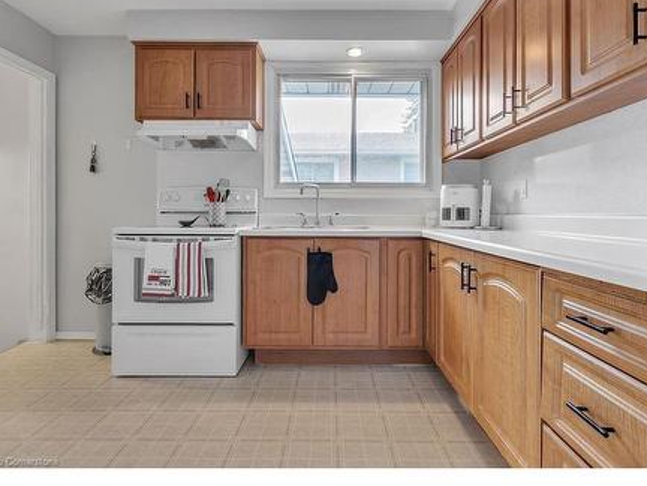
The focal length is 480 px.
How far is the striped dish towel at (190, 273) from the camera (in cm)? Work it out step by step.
Edges: (192, 241), (192, 298)
Actual size ≈ 33.9 cm
Size in the image = 298 - 241 = 57 px
Depth = focal length * actual size / size in the image = 480 * 33.9 / 57 = 285.5 cm
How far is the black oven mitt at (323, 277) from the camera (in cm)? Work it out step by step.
Edges: (318, 248), (318, 306)
Actual size ≈ 35.7 cm
Size in the image = 306 - 248 = 58 px
Depth = focal length * actual size / size in the image = 480 * 35.7 / 58 = 295.4 cm
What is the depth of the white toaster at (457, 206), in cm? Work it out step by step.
Edges: (459, 184), (459, 227)
Actual size ≈ 29.2 cm
Size in the image = 227 - 184 = 43 px
Depth = focal length * actual size / size in the image = 480 * 29.2 / 43 = 326.0 cm
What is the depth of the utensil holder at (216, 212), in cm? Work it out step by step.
Edges: (216, 201), (216, 226)
Actual size ≈ 18.4 cm
Size in the image = 226 - 201 = 25 px
Depth = focal length * actual size / size in the image = 480 * 18.4 / 25 = 353.3 cm
